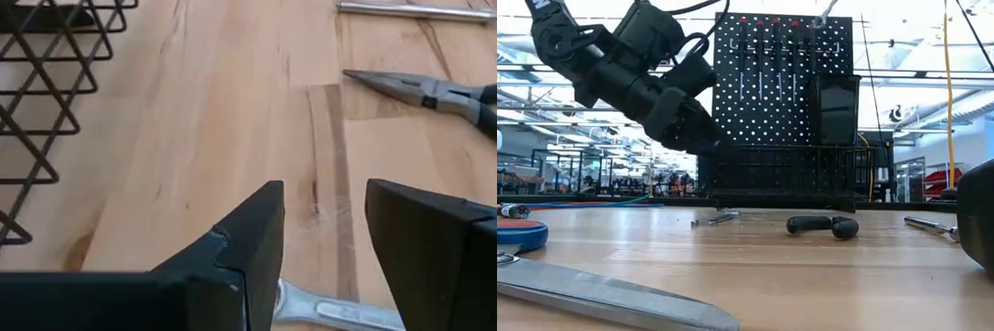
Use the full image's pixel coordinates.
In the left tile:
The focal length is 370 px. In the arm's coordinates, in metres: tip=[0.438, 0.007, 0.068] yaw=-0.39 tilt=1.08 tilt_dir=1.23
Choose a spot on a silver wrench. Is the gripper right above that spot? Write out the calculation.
Silver wrench: at (336, 310)
Spot straight below the gripper: (338, 279)
Gap right in the image ≈ -0.002 m
Gap up in the image ≈ -0.014 m
Image right, in the arm's axes = (cos(yaw), sin(yaw)) = (cos(-0.39), sin(-0.39)) = (0.925, -0.380)
Image up, in the arm's axes = (-sin(yaw), cos(yaw)) = (0.380, 0.925)
Move = gap right * image right + gap up * image up = -0.002 * (0.925, -0.380) + (-0.014) * (0.380, 0.925) = (-0.007, -0.012) m
Goal = tip + move = (0.438, 0.007) + (-0.007, -0.012) = (0.431, -0.005) m
Length of the move = sqrt((-0.007)^2 + (-0.012)^2) = 0.014 m
Lined up (within 0.02 m)? 0.014 < 0.02, so yes
